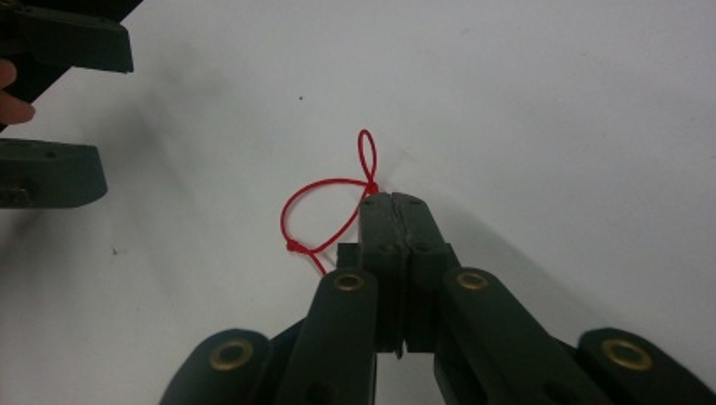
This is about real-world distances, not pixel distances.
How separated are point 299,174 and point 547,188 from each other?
0.093m

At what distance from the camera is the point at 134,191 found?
0.193 m

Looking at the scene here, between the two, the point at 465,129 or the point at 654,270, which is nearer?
the point at 654,270

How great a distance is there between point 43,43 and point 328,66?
13.0 cm

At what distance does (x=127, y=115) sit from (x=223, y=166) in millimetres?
101

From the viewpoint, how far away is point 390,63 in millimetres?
160

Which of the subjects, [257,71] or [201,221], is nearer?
[201,221]

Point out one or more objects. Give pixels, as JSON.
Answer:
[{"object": "red string", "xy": [316, 216]}]

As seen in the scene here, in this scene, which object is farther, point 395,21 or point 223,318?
point 395,21

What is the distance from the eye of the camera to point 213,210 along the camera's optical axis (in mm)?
165

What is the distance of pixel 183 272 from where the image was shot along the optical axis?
158 millimetres

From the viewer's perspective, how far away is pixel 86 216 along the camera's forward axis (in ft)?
0.656

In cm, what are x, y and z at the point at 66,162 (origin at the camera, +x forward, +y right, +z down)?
(11.5, -9.1, -1.2)

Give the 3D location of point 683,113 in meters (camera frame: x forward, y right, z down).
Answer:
(0.108, 0.097, -0.026)

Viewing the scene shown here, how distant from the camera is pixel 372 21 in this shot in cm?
17.6

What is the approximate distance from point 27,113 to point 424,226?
21.6 cm

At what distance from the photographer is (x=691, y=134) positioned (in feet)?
0.347

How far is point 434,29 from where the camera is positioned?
158 millimetres
